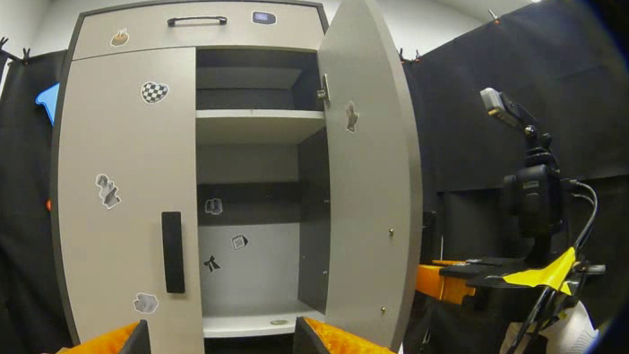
Of the shoe cabinet near (230, 196) and the drawer near (199, 29), which lies nearer to the camera? drawer
Camera distance of point (402, 320)? In mm, please. Number only. 265
Give me the range from the camera to point (364, 66). In mm, please. Number only. 348
When you look at this picture and think about how far things are from the camera, which would you say is nearer, point (47, 46) or point (131, 320)? point (131, 320)
Is point (99, 177) or is point (393, 125) the farther one from the camera? point (99, 177)
